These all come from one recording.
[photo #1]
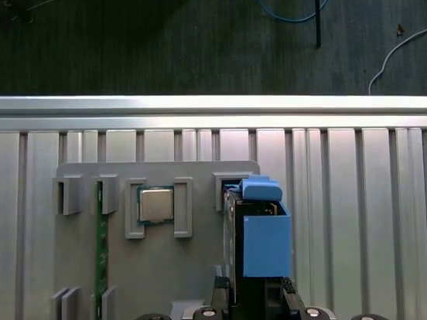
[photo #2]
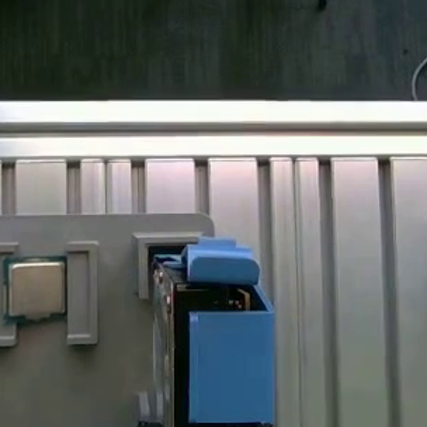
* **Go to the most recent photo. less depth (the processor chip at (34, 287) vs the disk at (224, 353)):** the disk
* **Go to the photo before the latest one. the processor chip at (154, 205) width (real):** 3.2 cm
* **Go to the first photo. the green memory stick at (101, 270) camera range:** 28.6 cm
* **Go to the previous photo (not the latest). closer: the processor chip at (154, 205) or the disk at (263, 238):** the disk
